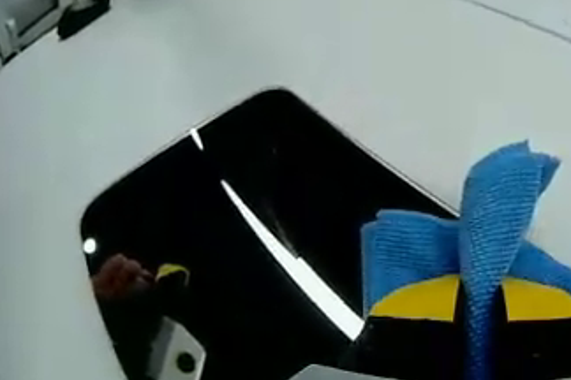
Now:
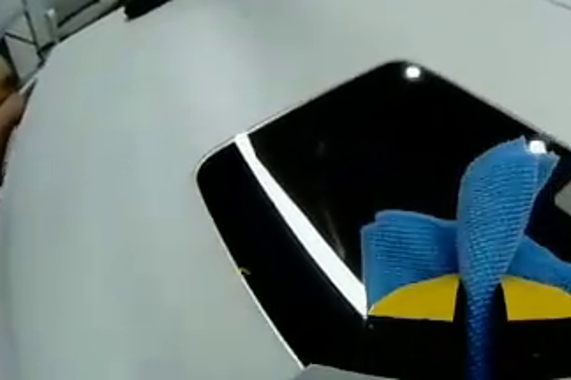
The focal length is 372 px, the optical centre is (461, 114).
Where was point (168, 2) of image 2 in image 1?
[98, 18]
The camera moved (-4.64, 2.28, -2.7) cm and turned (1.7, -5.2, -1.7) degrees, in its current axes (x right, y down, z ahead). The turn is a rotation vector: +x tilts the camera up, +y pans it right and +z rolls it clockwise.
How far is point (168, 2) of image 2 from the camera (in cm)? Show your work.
Match in image 1: (98, 18)
Lens distortion: too large to triangulate
Depth by eye ≈ 39.4 cm
